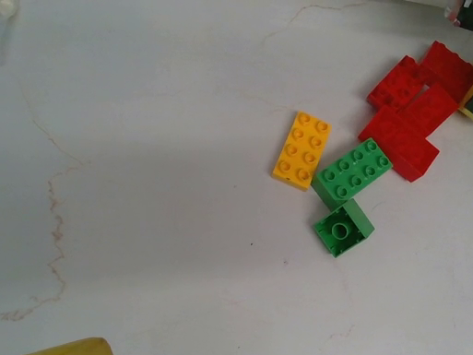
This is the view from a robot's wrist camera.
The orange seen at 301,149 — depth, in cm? 29.9 cm
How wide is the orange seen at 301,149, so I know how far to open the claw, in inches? 1.3 in
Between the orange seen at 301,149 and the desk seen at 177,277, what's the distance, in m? 0.140 m
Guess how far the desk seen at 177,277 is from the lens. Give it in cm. 26.6 cm
